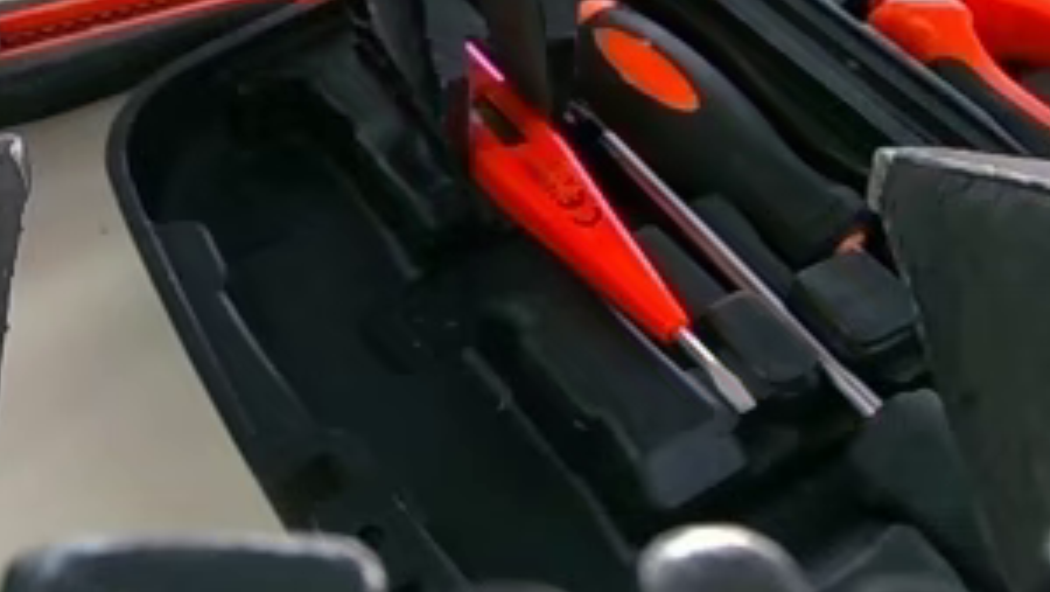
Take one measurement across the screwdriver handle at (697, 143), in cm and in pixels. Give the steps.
Actual size ≈ 2.3 cm
Edge pixels: (665, 180), (743, 94)
Size in the image = √((743 - 665)² + (180 - 94)²) = 116 px
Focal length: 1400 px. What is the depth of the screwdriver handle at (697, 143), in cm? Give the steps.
Distance = focal length × actual size / size in the image = 1400 × 2.3 / 116 = 27.8 cm
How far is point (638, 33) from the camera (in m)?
0.29
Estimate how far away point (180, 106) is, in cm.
29.0
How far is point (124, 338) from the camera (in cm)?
27.5
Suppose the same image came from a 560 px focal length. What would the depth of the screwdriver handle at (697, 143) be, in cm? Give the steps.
Distance = focal length × actual size / size in the image = 560 × 2.3 / 116 = 11.1 cm
